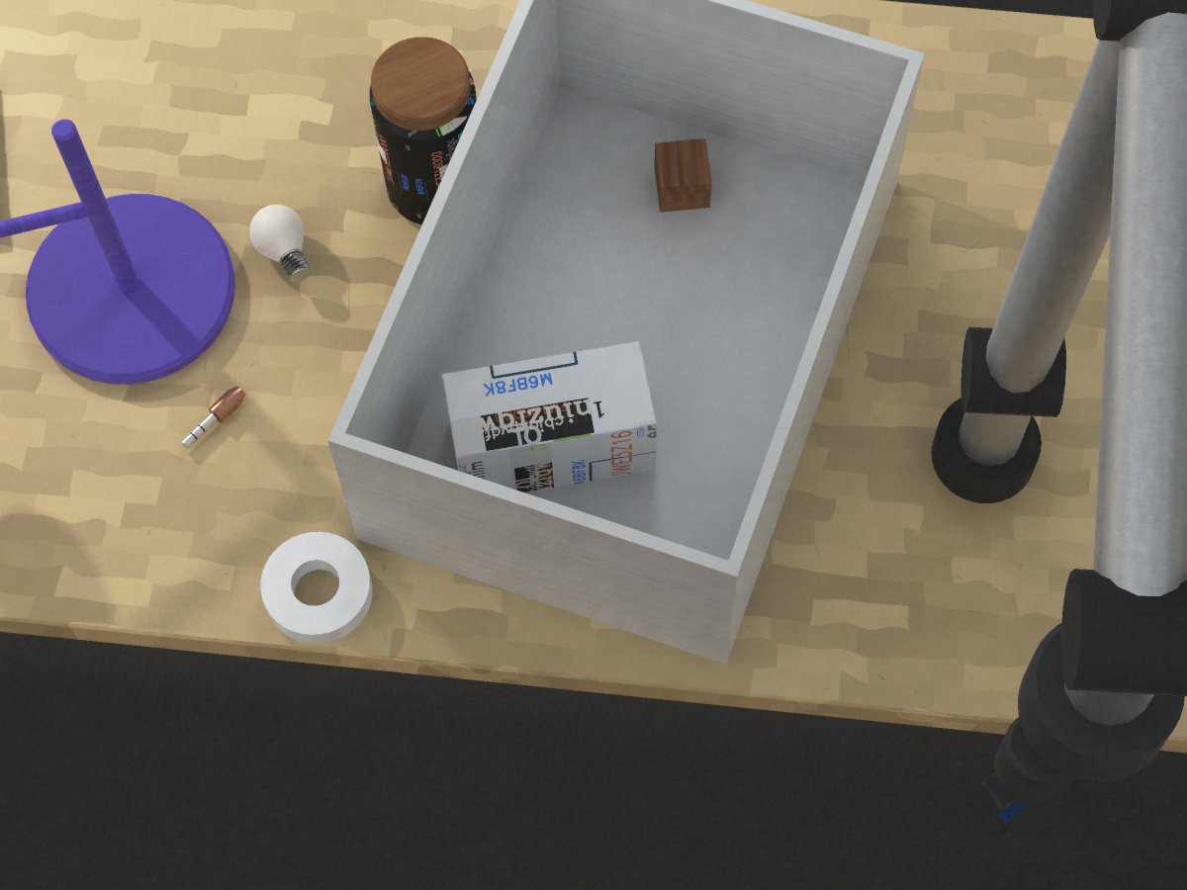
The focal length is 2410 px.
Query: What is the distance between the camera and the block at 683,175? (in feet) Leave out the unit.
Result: 5.5
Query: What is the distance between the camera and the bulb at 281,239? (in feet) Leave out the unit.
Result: 5.4
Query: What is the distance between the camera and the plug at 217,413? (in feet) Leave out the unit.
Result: 5.4
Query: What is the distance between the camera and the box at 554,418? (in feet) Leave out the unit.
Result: 5.1
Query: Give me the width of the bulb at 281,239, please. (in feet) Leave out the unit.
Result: 0.1
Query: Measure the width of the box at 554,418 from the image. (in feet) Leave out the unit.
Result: 0.4
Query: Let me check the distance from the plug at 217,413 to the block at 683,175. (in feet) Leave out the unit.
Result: 1.2
